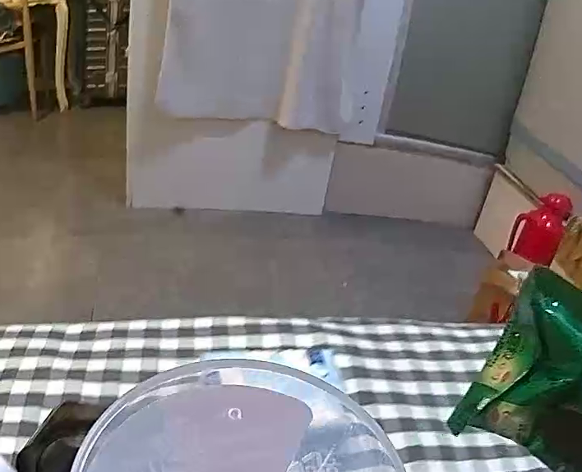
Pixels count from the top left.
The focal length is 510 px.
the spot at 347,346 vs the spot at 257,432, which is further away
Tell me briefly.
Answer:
My answer is the spot at 347,346.
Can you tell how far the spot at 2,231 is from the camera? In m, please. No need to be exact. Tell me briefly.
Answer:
1.3 metres, roughly.
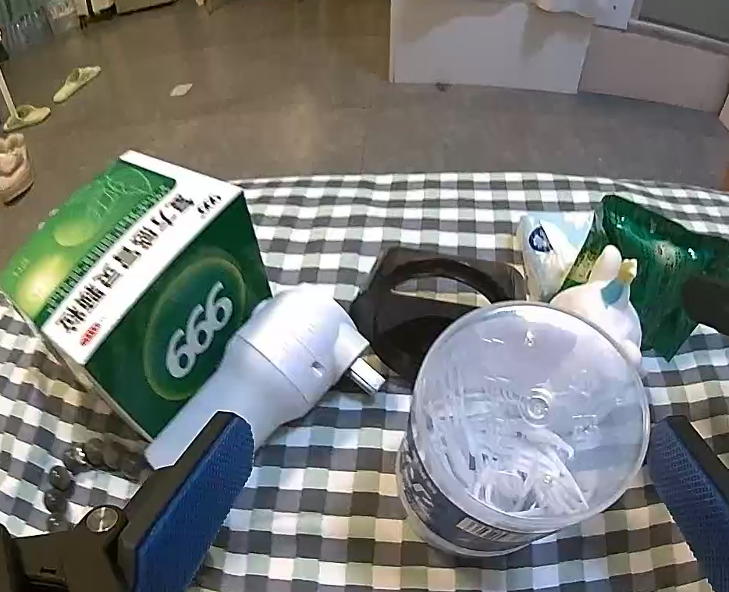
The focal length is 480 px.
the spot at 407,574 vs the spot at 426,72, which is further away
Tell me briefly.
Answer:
My answer is the spot at 426,72.
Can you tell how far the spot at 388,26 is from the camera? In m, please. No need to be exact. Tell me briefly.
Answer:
1.7 metres, roughly.
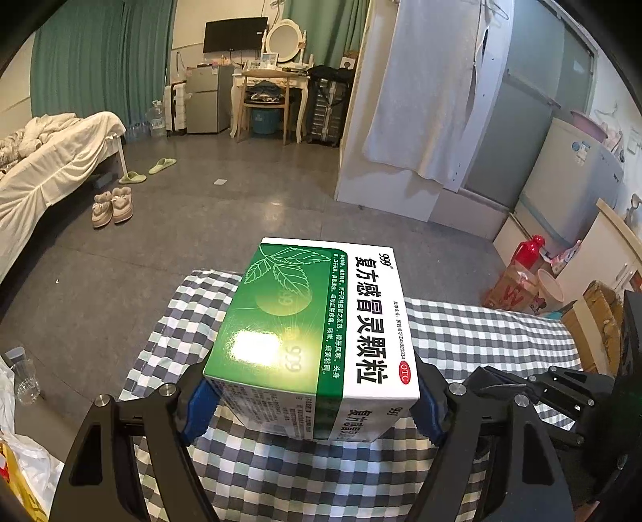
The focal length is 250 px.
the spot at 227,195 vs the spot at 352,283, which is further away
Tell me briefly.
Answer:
My answer is the spot at 227,195.
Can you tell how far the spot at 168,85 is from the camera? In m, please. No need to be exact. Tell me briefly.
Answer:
1.8 metres, roughly.
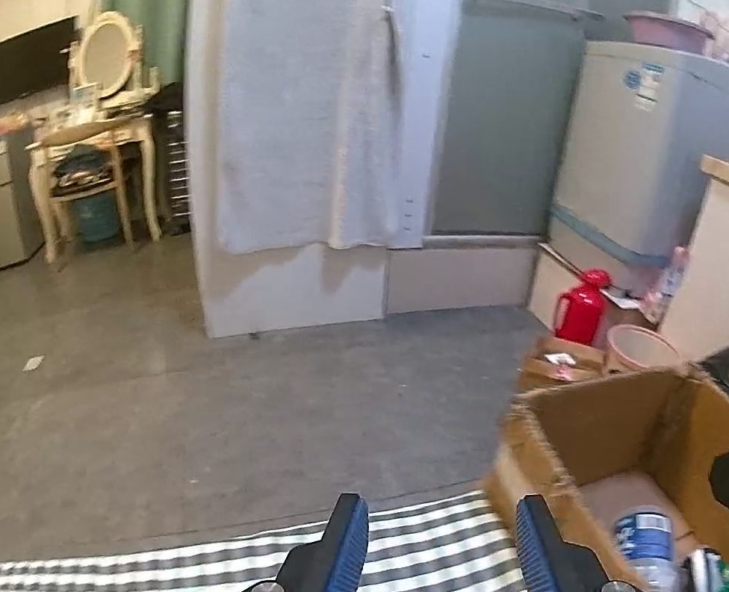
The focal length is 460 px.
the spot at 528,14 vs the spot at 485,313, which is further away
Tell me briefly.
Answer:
My answer is the spot at 485,313.
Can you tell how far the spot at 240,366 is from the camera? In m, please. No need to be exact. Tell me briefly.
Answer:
1.3 metres, roughly.
